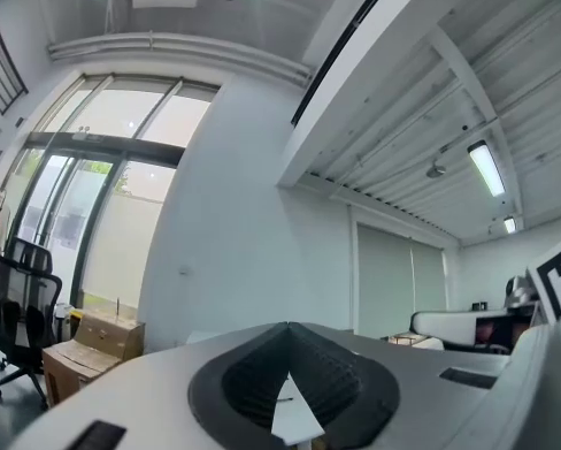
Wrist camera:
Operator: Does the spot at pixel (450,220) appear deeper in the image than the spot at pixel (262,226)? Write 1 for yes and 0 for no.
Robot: 1
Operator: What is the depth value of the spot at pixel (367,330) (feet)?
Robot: 6.7ft, roughly.
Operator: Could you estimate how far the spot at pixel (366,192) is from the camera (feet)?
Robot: That's 7.9ft.
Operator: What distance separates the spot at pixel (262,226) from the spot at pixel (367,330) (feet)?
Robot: roughly 6.8ft
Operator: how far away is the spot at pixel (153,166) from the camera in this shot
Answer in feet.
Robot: Depth: 6.5ft.
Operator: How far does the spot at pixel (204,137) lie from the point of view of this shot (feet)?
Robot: The depth is 6.5ft.
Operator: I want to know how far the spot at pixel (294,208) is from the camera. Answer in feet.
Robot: I'd say 6.8ft.
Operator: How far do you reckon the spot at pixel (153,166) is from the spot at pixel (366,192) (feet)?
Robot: About 9.8ft, straight-line.
